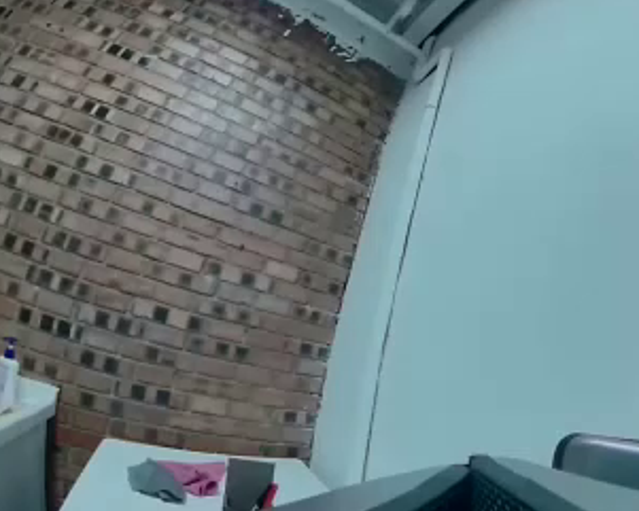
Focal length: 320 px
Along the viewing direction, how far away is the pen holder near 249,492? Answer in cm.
around 49.3 cm
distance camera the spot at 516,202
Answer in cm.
around 54.8 cm
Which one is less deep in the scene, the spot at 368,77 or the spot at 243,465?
the spot at 243,465
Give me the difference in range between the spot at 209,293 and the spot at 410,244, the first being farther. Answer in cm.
around 23.2 cm
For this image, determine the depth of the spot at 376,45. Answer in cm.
around 155.7 cm
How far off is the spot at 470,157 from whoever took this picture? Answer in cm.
around 76.9 cm
